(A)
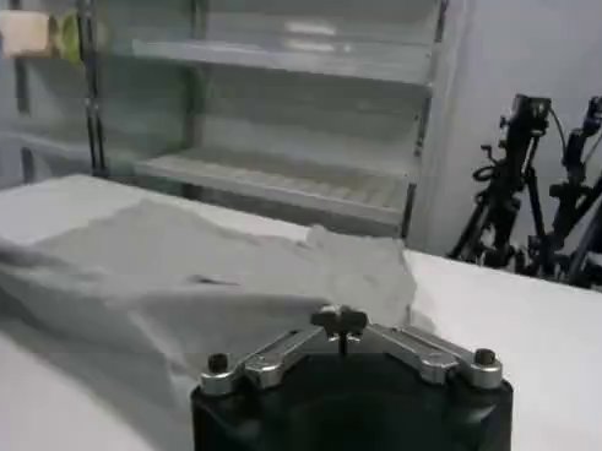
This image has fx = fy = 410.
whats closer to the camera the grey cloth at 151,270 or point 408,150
the grey cloth at 151,270
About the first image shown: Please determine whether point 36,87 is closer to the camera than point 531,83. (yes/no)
no
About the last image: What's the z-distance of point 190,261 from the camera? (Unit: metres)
0.617 m
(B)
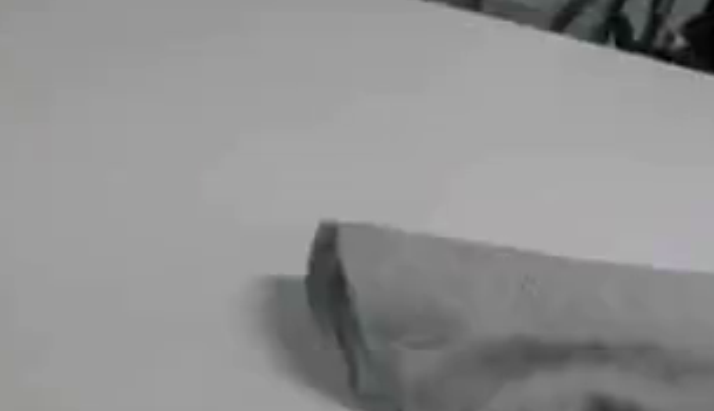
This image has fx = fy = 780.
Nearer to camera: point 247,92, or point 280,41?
point 247,92
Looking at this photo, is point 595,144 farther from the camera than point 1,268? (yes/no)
yes
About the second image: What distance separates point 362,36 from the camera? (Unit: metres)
0.486 m
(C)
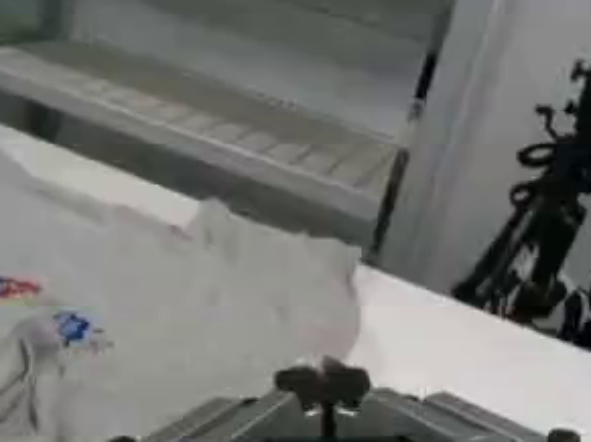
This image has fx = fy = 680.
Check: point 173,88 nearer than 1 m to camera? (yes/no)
no
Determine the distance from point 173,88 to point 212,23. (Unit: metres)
0.183 m
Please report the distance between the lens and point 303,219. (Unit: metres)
1.469 m
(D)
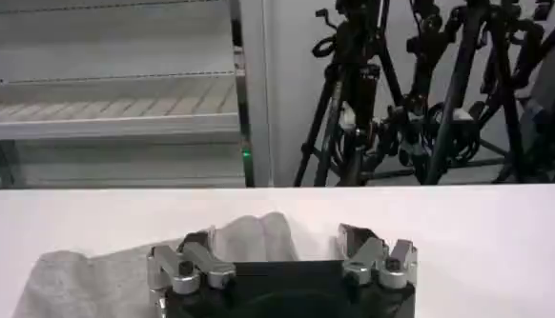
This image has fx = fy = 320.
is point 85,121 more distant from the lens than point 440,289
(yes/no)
yes
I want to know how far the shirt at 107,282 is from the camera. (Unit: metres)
0.201 m
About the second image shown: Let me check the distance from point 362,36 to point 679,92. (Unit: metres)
0.256 m
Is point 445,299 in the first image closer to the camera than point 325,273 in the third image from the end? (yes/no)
no
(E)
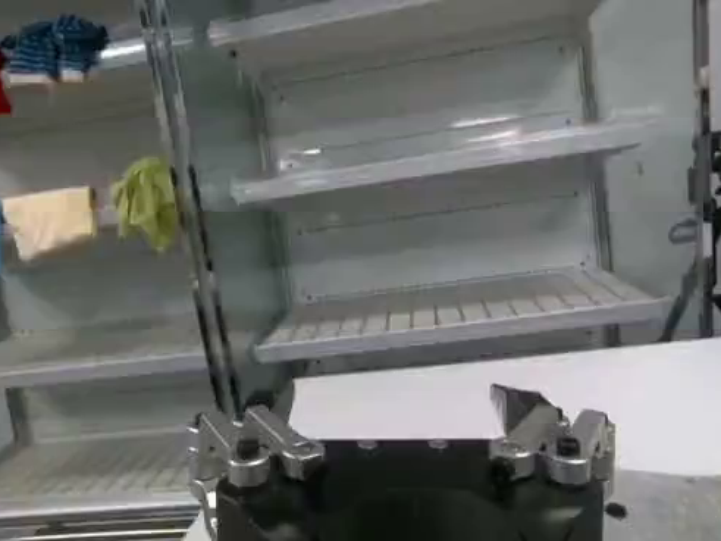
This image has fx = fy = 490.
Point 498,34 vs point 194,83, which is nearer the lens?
point 194,83
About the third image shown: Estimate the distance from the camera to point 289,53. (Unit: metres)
1.417 m
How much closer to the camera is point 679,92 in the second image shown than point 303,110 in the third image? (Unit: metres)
0.862 m
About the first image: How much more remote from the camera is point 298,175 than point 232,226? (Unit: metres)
0.593 m
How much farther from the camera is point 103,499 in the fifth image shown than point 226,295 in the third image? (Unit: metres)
0.666 m
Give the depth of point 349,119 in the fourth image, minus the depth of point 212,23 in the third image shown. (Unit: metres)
-0.722 m
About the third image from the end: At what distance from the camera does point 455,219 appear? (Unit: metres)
1.515 m
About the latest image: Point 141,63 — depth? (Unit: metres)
1.109 m
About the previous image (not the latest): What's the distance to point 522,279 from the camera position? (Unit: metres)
0.194 m
